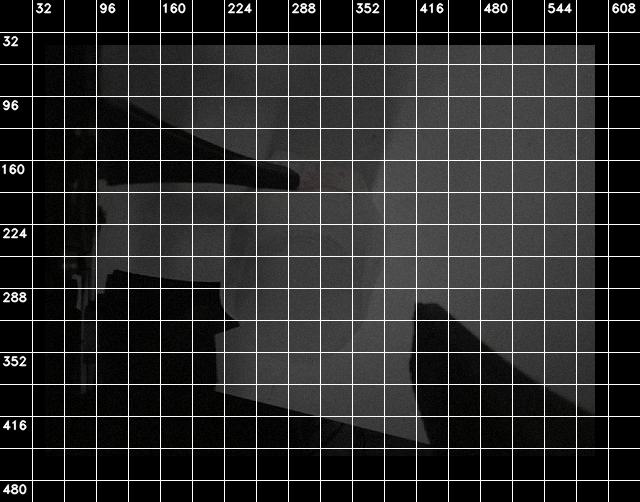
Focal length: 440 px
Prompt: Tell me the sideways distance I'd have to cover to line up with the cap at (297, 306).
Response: 5 mm left

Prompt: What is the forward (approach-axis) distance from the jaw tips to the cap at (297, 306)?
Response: 12 mm

